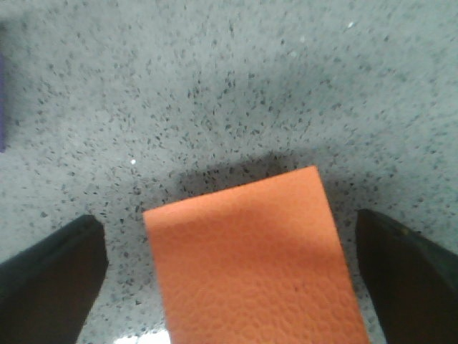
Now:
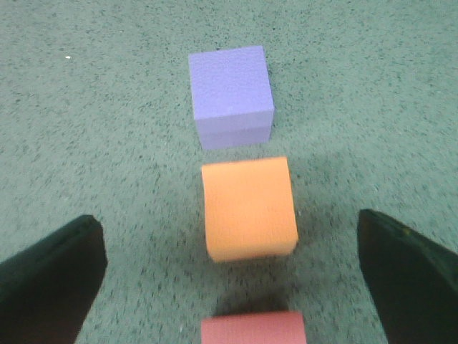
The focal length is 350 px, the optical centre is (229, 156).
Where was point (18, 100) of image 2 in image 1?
out of view
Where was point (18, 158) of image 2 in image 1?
out of view
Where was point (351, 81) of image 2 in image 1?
[154, 38]
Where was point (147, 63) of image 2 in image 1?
out of view
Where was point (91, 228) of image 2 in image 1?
on the gripper
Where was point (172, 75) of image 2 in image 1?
out of view
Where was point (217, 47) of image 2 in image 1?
out of view
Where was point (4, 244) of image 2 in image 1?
out of view
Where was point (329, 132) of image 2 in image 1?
[105, 132]
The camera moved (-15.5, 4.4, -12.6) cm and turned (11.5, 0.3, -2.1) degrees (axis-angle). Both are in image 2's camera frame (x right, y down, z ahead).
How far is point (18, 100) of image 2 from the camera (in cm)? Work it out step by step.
In image 1: out of view, so can't triangulate
Depth ≈ 33.6 cm
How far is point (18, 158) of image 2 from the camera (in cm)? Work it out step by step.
In image 1: out of view, so can't triangulate
Depth ≈ 31.3 cm
